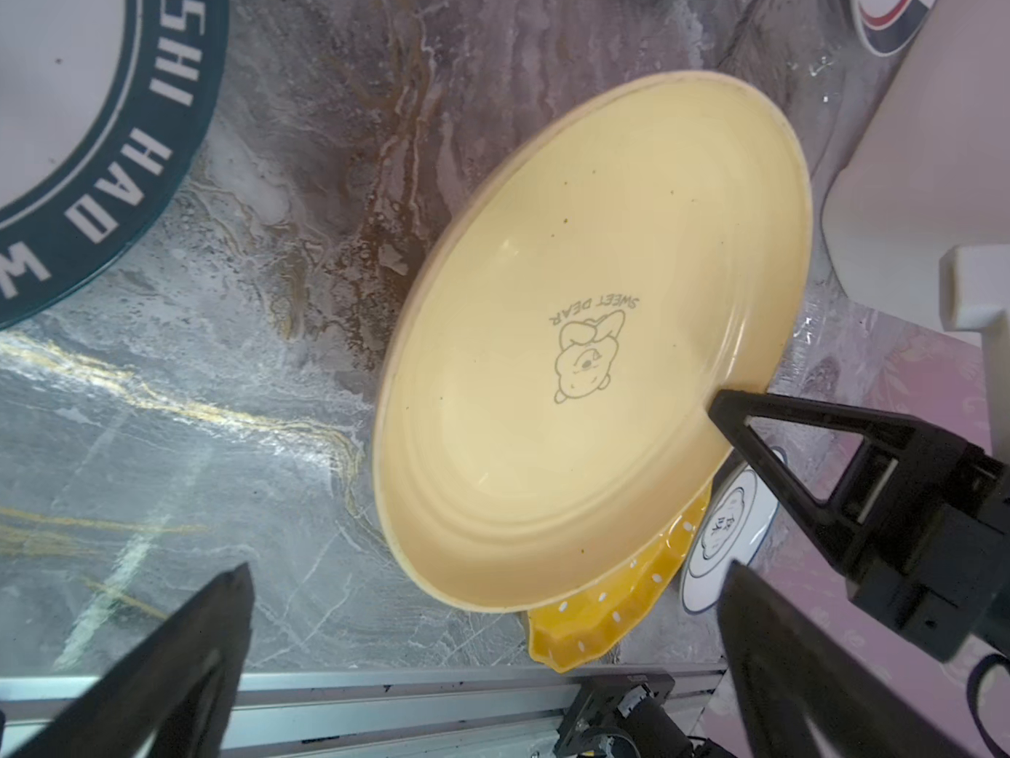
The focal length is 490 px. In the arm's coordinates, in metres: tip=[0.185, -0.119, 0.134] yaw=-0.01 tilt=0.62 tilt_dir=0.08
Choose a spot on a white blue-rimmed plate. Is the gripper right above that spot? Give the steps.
White blue-rimmed plate: at (12, 22)
Spot straight below the gripper: (289, 341)
Offset right in the image ≈ -0.052 m
Offset up in the image ≈ 0.097 m
Image right, in the arm's axes = (cos(yaw), sin(yaw)) = (cos(-0.01), sin(-0.01)) = (1.000, -0.010)
Image up, in the arm's axes = (-sin(yaw), cos(yaw)) = (0.010, 1.000)
Move = offset right · image right + offset up · image up = -0.052 · (1.000, -0.010) + 0.097 · (0.010, 1.000) = (-0.051, 0.098) m
Target = tip + move = (0.185, -0.119) + (-0.051, 0.098) = (0.134, -0.021) m
Distance to move = √((-0.051)² + 0.098²) = 0.110 m
Lined up (within 0.02 m)? 0.110 ≥ 0.02, so no
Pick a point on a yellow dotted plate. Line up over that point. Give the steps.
Yellow dotted plate: at (575, 628)
Spot straight below the gripper: (289, 341)
Offset right in the image ≈ 0.165 m
Offset up in the image ≈ -0.268 m
Image right, in the arm's axes = (cos(yaw), sin(yaw)) = (cos(-0.01), sin(-0.01)) = (1.000, -0.010)
Image up, in the arm's axes = (-sin(yaw), cos(yaw)) = (0.010, 1.000)
Move = offset right · image right + offset up · image up = 0.165 · (1.000, -0.010) + (-0.268) · (0.010, 1.000) = (0.162, -0.270) m
Target = tip + move = (0.185, -0.119) + (0.162, -0.270) = (0.347, -0.389) m
Distance to move = √(0.162² + (-0.270)²) = 0.315 m
Lined up already (within 0.02 m)? 0.315 ≥ 0.02, so no
